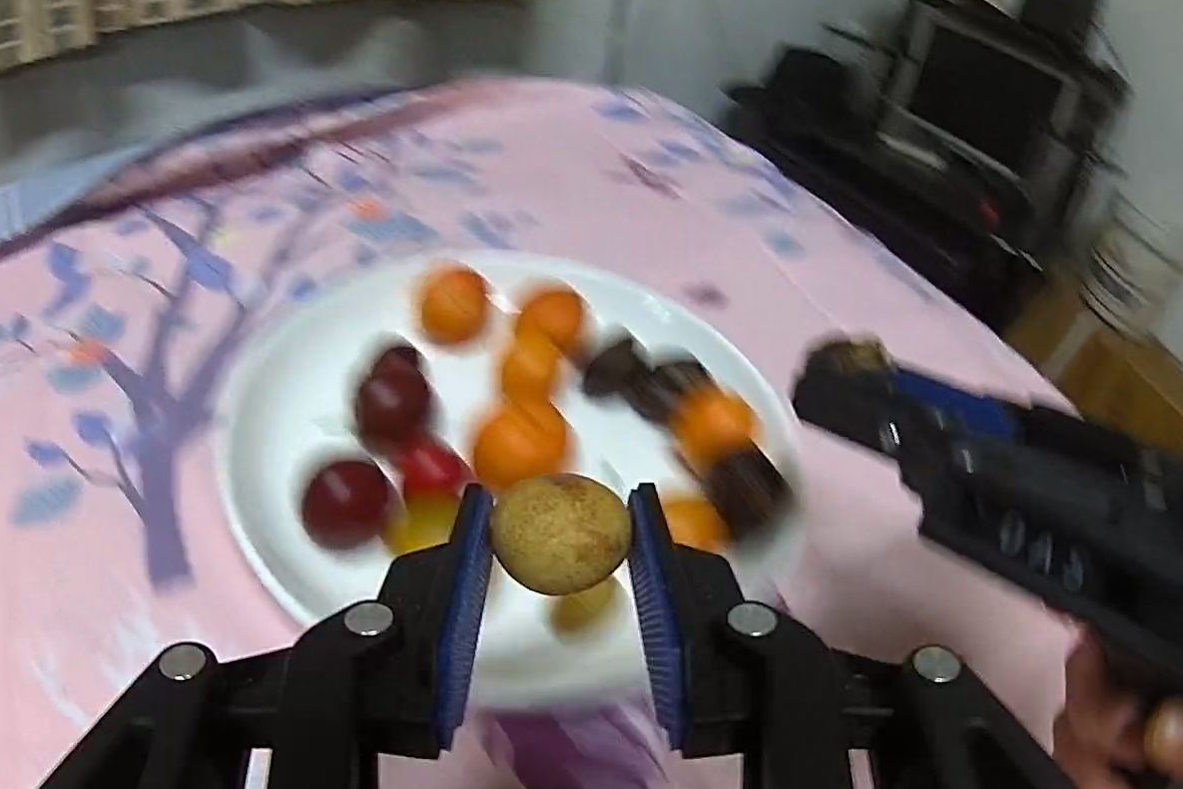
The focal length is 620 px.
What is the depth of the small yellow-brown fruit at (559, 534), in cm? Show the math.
Actual span ≈ 2.3 cm
Endpoints: (559, 474), (559, 598)
Apparent span = 598 - 474 = 124 px
Distance = focal length · actual span / apparent span = 620 · 2.3 / 124 = 11.5 cm
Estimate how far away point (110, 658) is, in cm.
17.0
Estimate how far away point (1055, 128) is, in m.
0.951
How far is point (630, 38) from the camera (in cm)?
115.9
